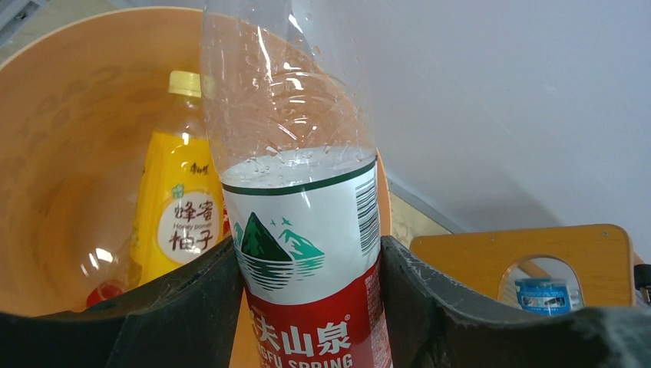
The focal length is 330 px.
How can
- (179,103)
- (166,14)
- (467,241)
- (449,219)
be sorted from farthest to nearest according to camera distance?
(449,219), (467,241), (179,103), (166,14)

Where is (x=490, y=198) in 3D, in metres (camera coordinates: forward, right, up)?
(0.556, 0.272, -0.018)

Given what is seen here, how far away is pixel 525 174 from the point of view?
0.463 metres

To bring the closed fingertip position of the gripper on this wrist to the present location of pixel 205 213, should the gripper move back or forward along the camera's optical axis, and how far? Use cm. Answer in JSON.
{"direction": "forward", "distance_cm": 9.4}

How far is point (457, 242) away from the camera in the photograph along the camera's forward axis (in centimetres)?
52.2

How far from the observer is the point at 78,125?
239mm

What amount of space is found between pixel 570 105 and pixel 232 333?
384 millimetres

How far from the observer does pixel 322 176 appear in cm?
9.8

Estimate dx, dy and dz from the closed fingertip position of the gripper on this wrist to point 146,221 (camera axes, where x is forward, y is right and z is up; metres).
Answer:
(0.082, -0.122, 0.000)

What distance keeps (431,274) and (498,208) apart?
1.805ft

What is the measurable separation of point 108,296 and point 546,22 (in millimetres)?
470

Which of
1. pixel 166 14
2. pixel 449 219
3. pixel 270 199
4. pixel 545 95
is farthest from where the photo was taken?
pixel 449 219

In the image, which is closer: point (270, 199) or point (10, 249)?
point (270, 199)

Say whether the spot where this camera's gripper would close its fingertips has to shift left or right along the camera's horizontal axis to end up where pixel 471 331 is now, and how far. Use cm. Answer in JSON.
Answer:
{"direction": "right", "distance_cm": 3.1}

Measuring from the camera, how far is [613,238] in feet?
1.183

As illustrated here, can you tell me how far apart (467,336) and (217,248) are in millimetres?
91

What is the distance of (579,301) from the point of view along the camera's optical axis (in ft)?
1.394

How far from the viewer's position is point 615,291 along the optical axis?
33.8cm

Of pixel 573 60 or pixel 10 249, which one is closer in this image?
pixel 10 249

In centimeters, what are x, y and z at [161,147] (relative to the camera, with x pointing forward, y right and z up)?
(22.9, -11.8, 2.8)

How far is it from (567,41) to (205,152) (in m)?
0.314

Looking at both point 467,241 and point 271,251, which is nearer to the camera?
point 271,251

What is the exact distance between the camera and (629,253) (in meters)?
0.346

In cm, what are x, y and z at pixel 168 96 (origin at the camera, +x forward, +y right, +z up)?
(24.0, -11.8, 6.7)

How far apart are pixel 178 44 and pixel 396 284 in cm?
20.2

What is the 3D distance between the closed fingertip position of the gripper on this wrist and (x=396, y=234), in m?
0.458

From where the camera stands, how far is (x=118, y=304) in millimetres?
73
